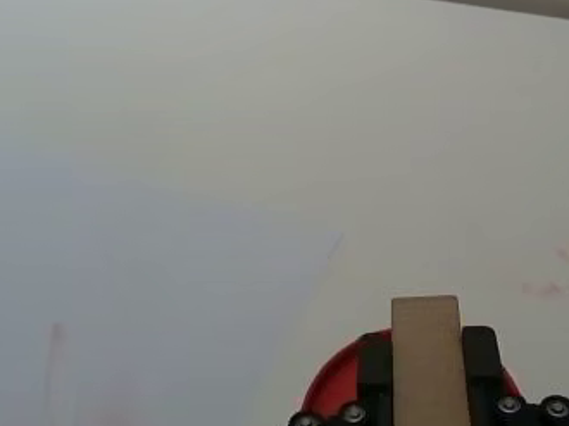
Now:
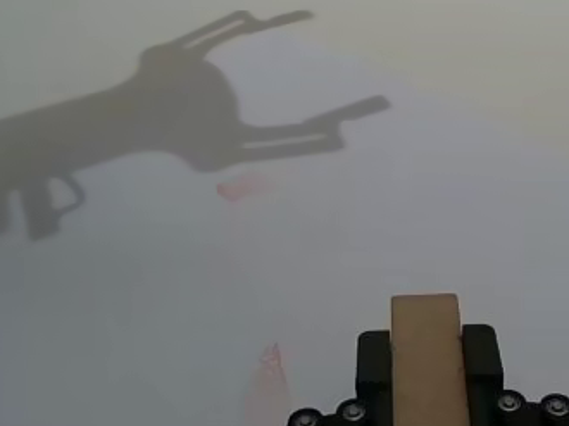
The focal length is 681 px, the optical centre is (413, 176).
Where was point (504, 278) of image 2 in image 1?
out of view
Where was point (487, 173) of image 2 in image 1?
out of view
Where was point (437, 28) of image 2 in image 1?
out of view
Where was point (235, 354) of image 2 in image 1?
out of view
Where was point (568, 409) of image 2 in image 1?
on the gripper
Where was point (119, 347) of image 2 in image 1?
out of view
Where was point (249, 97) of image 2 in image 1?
out of view
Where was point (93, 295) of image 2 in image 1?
out of view
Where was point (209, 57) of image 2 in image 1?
out of view
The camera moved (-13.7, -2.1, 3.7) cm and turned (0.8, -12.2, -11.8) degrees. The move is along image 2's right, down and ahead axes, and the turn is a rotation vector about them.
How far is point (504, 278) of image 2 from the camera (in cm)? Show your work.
In image 1: out of view, so can't triangulate
Depth by eye ~ 22.9 cm
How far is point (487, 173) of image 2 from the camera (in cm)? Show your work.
In image 1: out of view, so can't triangulate
Depth by eye ~ 26.5 cm
